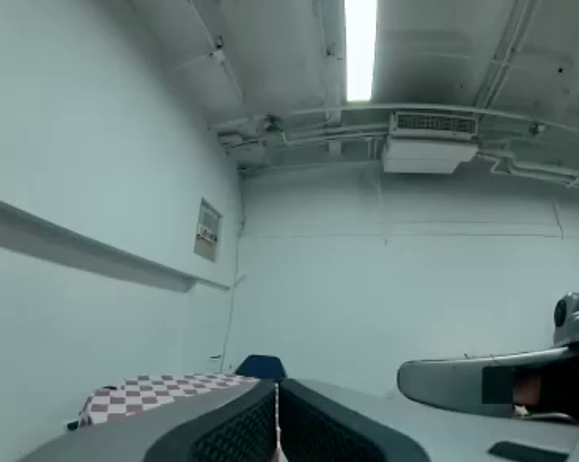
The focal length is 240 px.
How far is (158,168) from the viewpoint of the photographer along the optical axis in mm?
1495

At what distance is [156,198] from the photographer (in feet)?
4.83

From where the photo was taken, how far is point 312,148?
2920 mm

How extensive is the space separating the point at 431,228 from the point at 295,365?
2125 mm

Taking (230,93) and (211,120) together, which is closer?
(230,93)

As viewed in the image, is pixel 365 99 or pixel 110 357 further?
pixel 365 99

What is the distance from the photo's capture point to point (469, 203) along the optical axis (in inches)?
99.77

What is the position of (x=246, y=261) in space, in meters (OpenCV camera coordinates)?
(-0.501, 0.351, 2.704)

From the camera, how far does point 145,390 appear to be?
0.80 metres

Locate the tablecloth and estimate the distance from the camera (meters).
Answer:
(158,393), 0.799 meters

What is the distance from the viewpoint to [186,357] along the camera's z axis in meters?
1.75

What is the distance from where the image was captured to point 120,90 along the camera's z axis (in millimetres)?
1134

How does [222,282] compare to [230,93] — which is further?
[222,282]

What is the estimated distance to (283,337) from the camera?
2.34 meters

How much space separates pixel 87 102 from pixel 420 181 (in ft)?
10.25

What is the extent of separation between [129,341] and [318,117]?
101.74 inches

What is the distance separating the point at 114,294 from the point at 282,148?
2.22 metres

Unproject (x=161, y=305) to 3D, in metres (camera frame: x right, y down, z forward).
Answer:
(-0.985, 0.556, 1.607)
